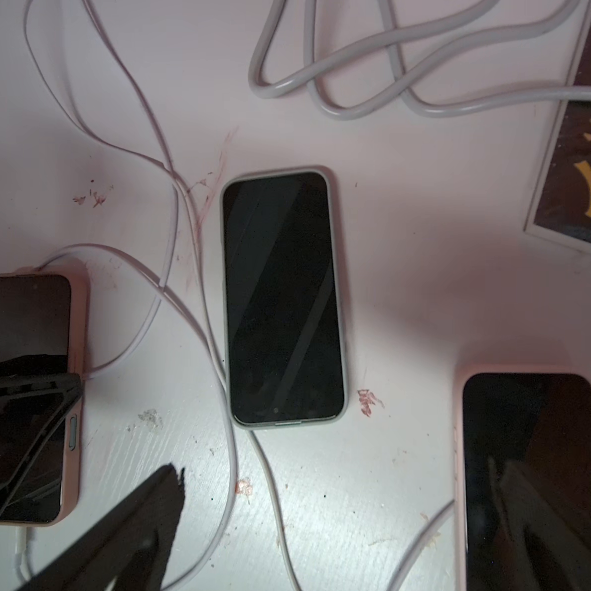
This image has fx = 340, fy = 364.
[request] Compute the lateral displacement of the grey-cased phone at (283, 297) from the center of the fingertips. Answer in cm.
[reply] 3.4 cm to the left
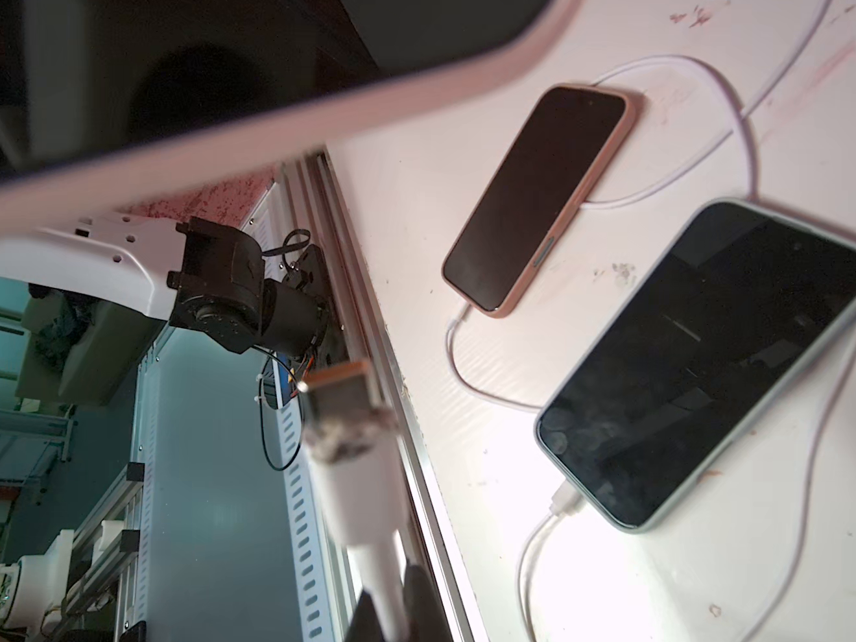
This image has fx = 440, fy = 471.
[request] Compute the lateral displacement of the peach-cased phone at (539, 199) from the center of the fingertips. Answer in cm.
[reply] 9.8 cm to the right
